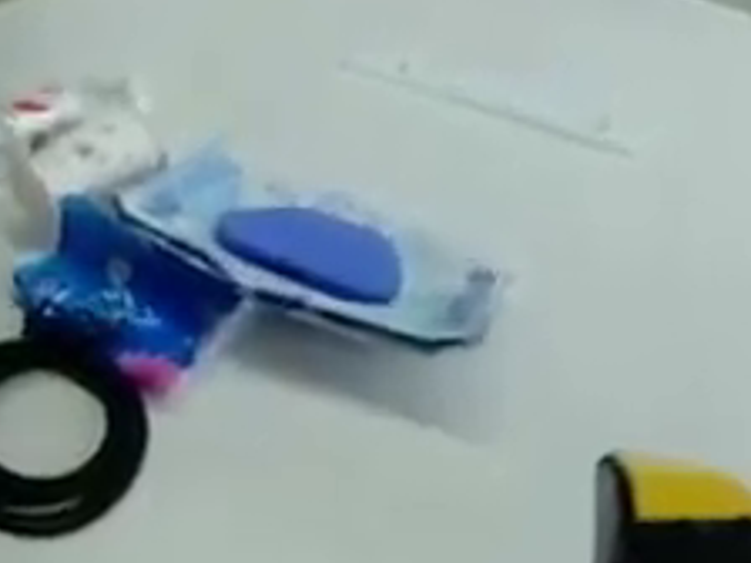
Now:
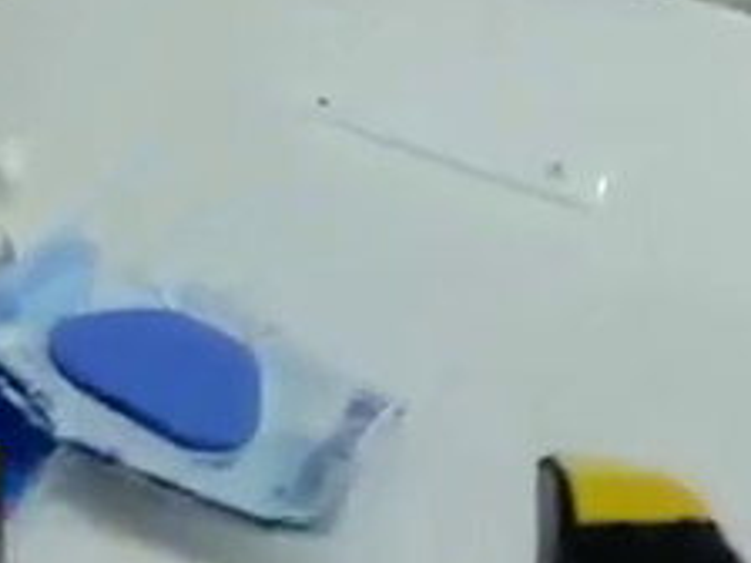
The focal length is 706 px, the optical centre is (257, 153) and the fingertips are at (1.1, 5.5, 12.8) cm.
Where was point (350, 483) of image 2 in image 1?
[487, 322]
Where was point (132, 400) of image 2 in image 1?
[296, 266]
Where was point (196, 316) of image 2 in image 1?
[331, 213]
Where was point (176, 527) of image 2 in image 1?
[340, 367]
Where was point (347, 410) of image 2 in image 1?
[469, 278]
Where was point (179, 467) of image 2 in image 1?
[349, 308]
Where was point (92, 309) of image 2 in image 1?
[243, 208]
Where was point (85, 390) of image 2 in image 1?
[254, 261]
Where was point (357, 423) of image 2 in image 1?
[480, 286]
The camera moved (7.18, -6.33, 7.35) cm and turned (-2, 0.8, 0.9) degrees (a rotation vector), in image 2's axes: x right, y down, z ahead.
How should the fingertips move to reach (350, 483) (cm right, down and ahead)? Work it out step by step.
Same point in image 1: (487, 322)
Lens distortion: too large to triangulate
Depth ≈ 24.7 cm
Right of the camera ≈ 3.5 cm
Down from the camera ≈ 12.6 cm
Offset = (right, down, depth) - fingertips = (3.5, 12.6, 24.7) - (1.1, 5.5, 12.8) = (2.4, 7.1, 11.9) cm
If I closed now, would that point be between the fingertips? no
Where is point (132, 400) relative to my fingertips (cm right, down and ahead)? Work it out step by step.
Same point in image 1: (296, 266)
Lens distortion: too large to triangulate
Depth ≈ 29.1 cm
Right of the camera ≈ -5.5 cm
Down from the camera ≈ 10.8 cm
Offset = (right, down, depth) - fingertips = (-5.5, 10.8, 29.1) - (1.1, 5.5, 12.8) = (-6.6, 5.3, 16.3) cm
If I closed now, would that point be between the fingertips? no
